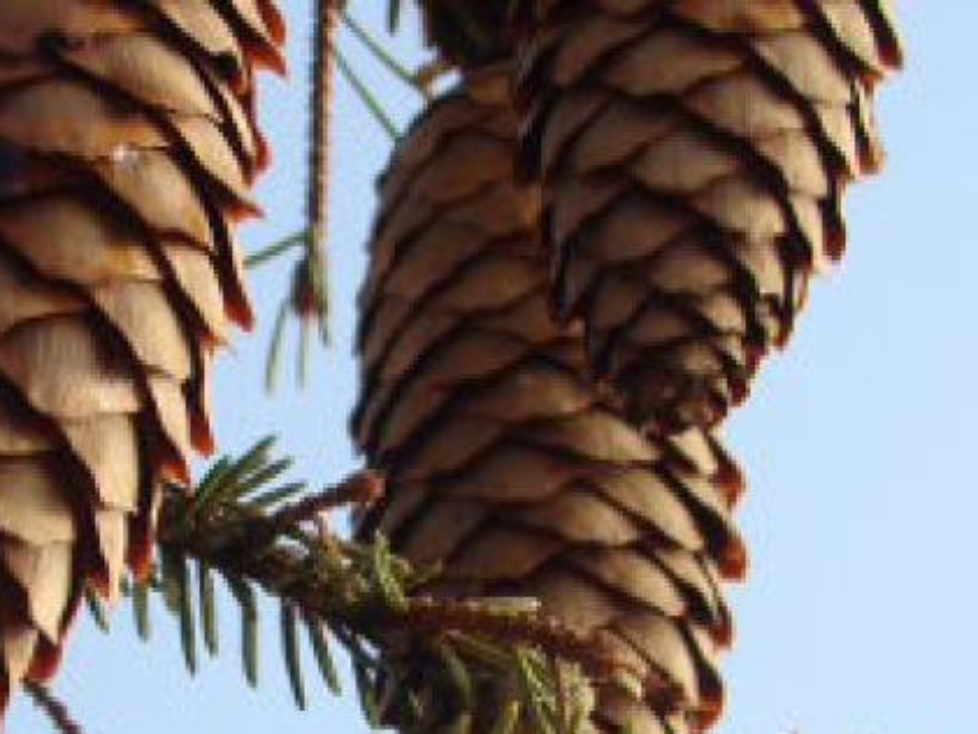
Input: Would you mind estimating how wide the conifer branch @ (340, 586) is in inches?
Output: 1.0 inches.
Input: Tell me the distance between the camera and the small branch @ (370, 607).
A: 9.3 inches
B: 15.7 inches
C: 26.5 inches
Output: B
